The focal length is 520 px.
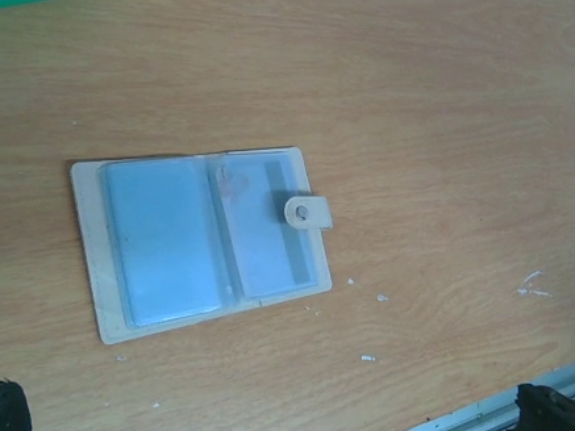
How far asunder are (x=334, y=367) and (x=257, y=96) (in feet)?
0.643

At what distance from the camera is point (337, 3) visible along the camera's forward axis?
1.393 feet

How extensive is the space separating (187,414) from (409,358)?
17.4 centimetres

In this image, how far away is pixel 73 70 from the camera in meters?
0.305

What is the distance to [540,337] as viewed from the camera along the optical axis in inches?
18.06

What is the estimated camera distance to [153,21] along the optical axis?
33.9 centimetres

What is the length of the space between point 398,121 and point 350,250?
123mm

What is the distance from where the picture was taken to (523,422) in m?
0.089

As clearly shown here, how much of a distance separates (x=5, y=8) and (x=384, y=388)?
345mm

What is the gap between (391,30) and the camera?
0.448 m

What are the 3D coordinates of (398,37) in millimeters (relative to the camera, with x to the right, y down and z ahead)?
(95, -153, 451)

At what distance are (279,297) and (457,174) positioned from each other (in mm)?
210

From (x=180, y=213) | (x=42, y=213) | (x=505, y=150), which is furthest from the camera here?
(x=505, y=150)

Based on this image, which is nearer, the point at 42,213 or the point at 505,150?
the point at 42,213

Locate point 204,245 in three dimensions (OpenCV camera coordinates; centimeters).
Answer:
(-5.1, 1.8, 31.5)

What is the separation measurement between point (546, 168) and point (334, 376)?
1.042 ft

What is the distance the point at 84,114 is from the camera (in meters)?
0.303

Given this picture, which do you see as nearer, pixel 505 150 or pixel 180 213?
pixel 180 213

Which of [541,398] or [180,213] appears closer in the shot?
[541,398]

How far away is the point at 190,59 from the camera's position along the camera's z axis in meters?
0.346

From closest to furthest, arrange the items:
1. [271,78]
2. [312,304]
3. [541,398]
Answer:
[541,398]
[312,304]
[271,78]

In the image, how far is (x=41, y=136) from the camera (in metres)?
0.287

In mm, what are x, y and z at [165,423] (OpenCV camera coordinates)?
(-70, 119, 287)
